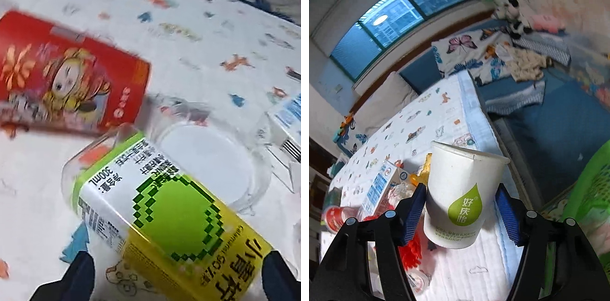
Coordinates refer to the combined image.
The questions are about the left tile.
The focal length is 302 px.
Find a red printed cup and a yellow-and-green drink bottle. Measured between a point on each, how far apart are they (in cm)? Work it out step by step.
Red printed cup: pixel (55, 75), depth ≈ 15.7 cm
Yellow-and-green drink bottle: pixel (167, 223), depth ≈ 14.5 cm
Difference across the image ≈ 10.4 cm
Depth difference = 15.7 − 14.5 = 1.2 cm
Total distance = √(difference across the image² + depth difference²) = √(10.4² + 1.2²) = 10.5 cm
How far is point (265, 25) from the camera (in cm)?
43.4
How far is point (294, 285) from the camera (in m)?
0.09
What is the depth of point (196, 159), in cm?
23.0
